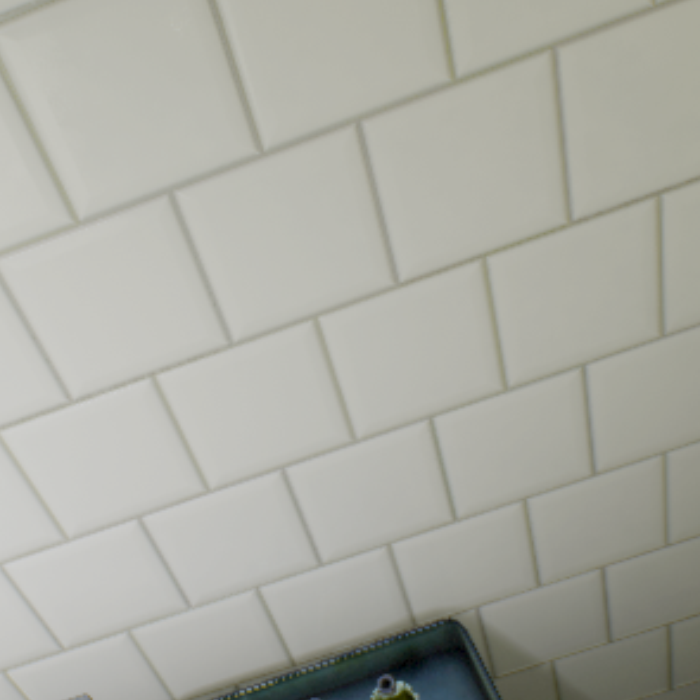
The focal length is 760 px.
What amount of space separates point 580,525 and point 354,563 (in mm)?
421

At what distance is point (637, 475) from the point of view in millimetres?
1439

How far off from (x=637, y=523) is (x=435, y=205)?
800mm

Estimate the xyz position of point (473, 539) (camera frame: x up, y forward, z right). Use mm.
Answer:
(-346, 1428, 210)

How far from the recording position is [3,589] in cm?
122

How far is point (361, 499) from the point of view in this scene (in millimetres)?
1308

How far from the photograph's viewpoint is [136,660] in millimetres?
1388

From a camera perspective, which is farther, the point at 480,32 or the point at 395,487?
the point at 395,487

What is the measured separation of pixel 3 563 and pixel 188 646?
15.8 inches

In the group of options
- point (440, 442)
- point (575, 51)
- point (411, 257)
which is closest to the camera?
point (575, 51)

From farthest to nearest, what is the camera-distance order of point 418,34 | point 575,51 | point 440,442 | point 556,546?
1. point 556,546
2. point 440,442
3. point 575,51
4. point 418,34

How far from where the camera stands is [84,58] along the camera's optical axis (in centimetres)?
83

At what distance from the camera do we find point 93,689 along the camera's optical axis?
1403mm

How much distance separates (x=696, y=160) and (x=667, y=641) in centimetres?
110

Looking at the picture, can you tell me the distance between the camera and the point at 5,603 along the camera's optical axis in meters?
1.23

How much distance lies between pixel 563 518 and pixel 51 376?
3.10 ft

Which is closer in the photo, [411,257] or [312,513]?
[411,257]

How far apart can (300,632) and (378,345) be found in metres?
0.64

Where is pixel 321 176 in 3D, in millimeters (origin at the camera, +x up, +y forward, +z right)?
(223, 989, -44)

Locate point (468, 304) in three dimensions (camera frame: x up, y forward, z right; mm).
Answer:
(65, 1153, 162)

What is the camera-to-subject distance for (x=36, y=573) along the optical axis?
3.99ft

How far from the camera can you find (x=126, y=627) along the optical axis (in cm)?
134

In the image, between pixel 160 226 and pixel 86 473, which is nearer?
pixel 160 226
